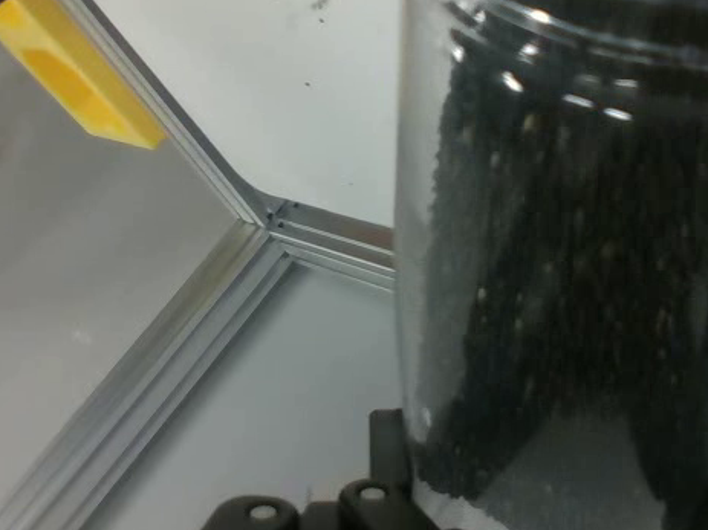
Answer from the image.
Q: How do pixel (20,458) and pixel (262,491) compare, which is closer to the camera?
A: Pixel (262,491)
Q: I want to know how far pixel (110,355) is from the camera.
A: Approx. 116.8 centimetres
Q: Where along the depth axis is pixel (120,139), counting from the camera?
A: Approx. 105.2 centimetres
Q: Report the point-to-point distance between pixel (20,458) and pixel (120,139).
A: Approx. 39.6 centimetres
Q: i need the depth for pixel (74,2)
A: Approx. 88.2 centimetres
